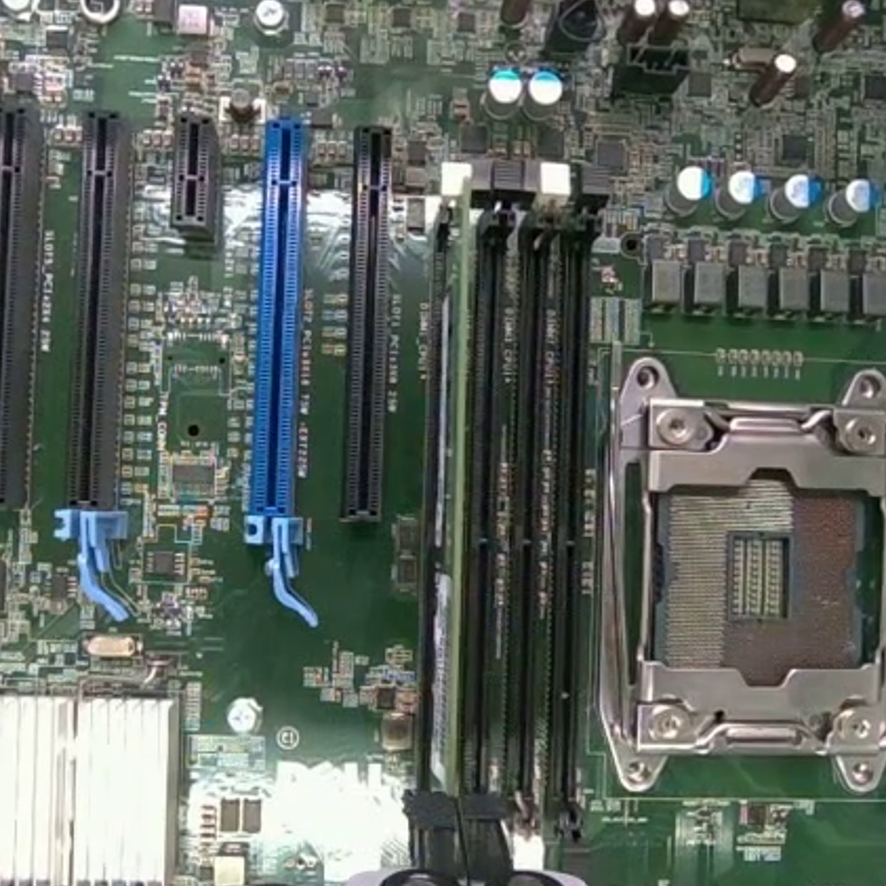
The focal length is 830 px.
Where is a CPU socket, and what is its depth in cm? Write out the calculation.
Pixel: (760, 590)
Endpoints: (765, 753), (769, 404)
Size in pixels = sqrt((769 - 765)^2 + (753 - 404)^2) = 349 px
Physical size: about 8.3 cm
Depth = focal length * physical size / size in pixels = 830 * 8.3 / 349 = 19.7 cm
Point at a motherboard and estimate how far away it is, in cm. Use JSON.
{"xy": [306, 407], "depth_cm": 19.5}
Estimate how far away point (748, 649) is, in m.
0.198
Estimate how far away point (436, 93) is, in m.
0.199
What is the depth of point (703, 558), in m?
0.198
